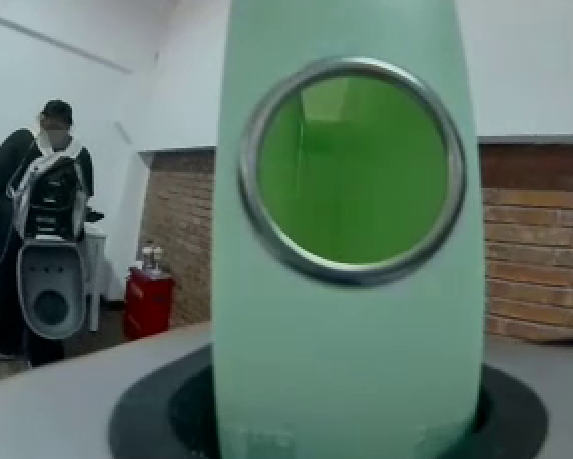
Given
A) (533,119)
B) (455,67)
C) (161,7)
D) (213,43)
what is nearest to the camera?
(455,67)

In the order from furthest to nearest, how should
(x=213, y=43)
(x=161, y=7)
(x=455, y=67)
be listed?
1. (x=161, y=7)
2. (x=213, y=43)
3. (x=455, y=67)

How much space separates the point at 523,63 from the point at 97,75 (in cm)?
298.4

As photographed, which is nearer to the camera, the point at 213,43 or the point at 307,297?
the point at 307,297

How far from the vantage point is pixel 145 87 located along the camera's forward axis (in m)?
2.526

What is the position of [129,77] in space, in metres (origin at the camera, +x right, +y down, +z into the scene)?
(-1.484, -1.327, 2.410)

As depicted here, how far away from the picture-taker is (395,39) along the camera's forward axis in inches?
2.37

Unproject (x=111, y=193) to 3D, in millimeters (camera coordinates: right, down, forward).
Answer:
(-1527, -264, 2477)

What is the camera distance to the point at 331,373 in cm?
6.9

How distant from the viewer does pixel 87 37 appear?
6.794 ft

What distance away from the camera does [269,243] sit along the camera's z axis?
0.213 ft

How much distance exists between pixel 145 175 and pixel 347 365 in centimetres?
288.6

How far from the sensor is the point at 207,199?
1922 millimetres

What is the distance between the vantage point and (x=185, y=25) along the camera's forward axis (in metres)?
2.230

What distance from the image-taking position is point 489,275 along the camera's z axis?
854mm

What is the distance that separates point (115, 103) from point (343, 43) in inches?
117.26

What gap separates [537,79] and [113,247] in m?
2.970

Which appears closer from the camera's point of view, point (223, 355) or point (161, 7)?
point (223, 355)

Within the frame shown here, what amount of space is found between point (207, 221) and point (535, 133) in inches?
68.29

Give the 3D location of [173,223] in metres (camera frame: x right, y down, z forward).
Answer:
(-0.829, -0.028, 2.198)

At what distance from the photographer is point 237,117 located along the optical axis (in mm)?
64

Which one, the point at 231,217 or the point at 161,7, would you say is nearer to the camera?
the point at 231,217

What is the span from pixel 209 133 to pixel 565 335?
188.8 centimetres
